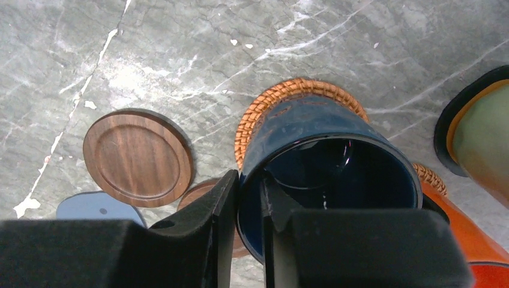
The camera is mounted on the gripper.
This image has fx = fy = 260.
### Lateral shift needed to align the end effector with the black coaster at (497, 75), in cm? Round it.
right 17

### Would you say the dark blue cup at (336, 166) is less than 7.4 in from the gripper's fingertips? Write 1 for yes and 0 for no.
1

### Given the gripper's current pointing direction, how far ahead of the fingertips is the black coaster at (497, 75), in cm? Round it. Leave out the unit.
7

